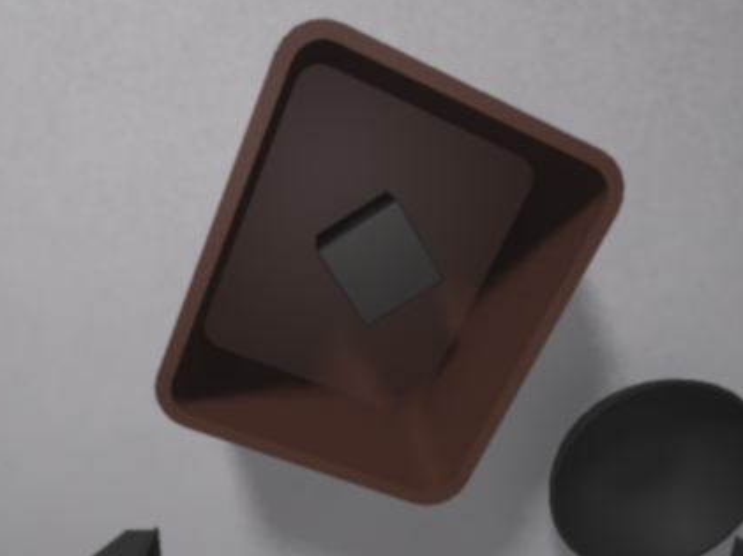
1. Need the vertical delta between the gripper's pointing axis and the surface at [433, 149] in tool coordinates. Tell me briefly.
Should be 55 mm up.
2. From the fingertips, how far forward (along the gripper axis) is the bowl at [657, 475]? Tell me briefly.
Around 253 mm to go.
3. Fingertips to the bin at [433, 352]: how far? Answer in a sentence.
The bin is 254 mm away.
4. How far does the bowl sit to either side of the jaws? Tell me briefly.
195 mm right or so.
5. Should the hand be moved left or right to match up with the surface at [246, 214]? Tell me briefly.
left
6. Estimate the left/right move needed to align the gripper with the surface at [447, 533]. Tell me briefly.
Close to 55 mm right.
7. how far away is the surface at [433, 149] from the camera in this shot
Tell me briefly.
Close to 299 mm.
